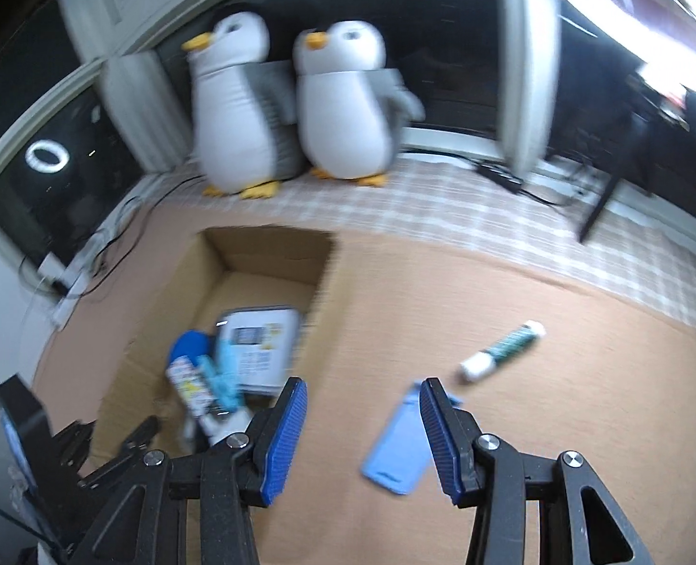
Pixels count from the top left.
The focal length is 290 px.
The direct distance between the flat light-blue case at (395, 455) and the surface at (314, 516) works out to 0.076m.
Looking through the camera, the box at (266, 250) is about 0.267m away.
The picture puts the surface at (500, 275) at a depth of 0.241m.
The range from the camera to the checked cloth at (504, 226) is 0.276m.
